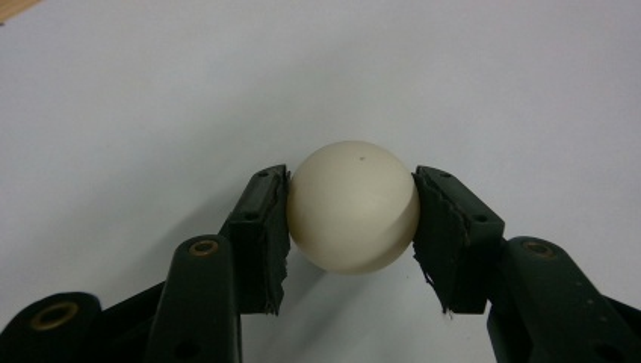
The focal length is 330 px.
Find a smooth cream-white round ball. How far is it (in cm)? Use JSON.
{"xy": [353, 200], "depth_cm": 7.5}
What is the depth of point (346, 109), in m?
0.160
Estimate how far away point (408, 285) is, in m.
0.138
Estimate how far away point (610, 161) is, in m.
0.162
